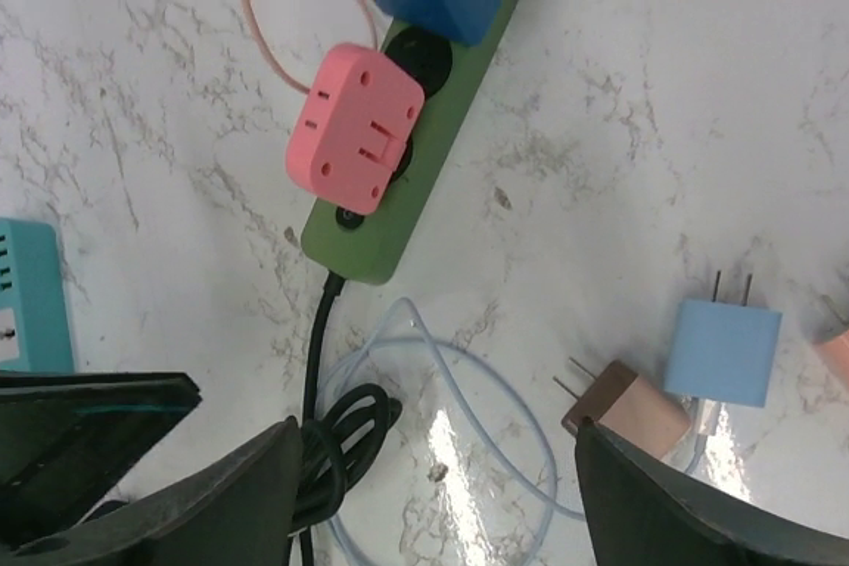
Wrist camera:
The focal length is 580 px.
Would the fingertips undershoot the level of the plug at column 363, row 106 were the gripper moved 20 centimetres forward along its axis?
no
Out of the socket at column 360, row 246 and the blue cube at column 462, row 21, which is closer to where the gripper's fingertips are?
socket
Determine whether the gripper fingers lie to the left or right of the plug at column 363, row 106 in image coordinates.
right
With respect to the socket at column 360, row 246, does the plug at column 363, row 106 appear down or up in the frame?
up
